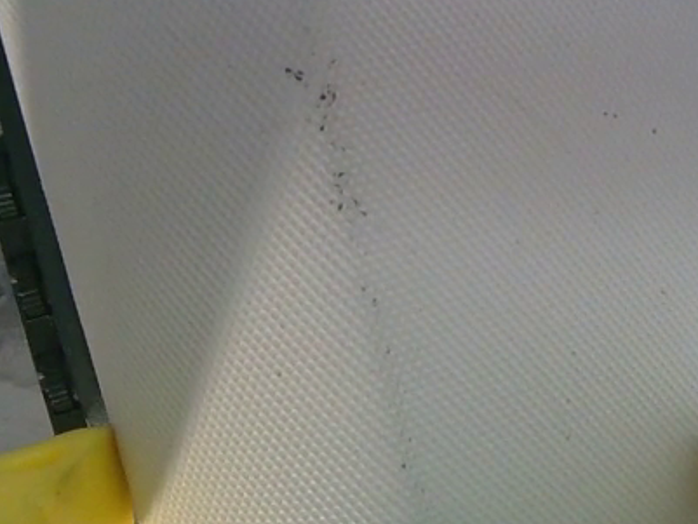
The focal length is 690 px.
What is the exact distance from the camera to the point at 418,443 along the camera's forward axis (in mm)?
89

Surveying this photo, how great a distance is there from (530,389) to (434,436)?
0.014 m

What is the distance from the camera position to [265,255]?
88 mm

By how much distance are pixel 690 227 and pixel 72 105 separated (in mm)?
87

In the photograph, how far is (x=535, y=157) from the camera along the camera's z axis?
0.090 metres

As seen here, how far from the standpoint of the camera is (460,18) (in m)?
0.088

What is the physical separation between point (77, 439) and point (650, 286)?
0.255 feet

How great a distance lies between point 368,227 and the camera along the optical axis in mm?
88

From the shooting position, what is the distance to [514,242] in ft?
0.295

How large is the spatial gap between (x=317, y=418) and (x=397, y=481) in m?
0.013

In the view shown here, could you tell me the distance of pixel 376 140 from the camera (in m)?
0.087

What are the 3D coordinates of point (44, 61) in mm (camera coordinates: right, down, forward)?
(-40, -27, 92)

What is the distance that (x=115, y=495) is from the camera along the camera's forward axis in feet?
0.302

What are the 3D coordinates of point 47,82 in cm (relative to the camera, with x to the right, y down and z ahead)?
(-4.0, -2.4, 9.3)

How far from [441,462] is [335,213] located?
0.035m

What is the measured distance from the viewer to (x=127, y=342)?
0.311 ft

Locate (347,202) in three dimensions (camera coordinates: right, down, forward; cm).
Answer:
(0.0, -0.8, 8.7)

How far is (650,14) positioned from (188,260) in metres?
0.072
